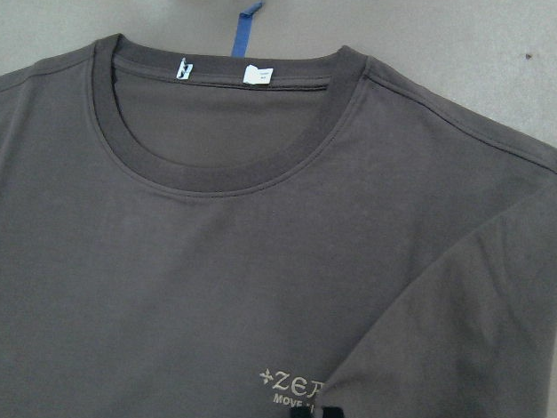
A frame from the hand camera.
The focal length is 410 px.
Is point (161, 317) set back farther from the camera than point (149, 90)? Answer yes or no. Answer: No.
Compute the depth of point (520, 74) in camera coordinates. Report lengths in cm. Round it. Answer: 25 centimetres.
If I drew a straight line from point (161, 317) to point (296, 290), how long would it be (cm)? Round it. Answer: 8 centimetres.
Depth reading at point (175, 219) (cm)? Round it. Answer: 27 centimetres.
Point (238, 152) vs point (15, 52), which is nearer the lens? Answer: Point (238, 152).
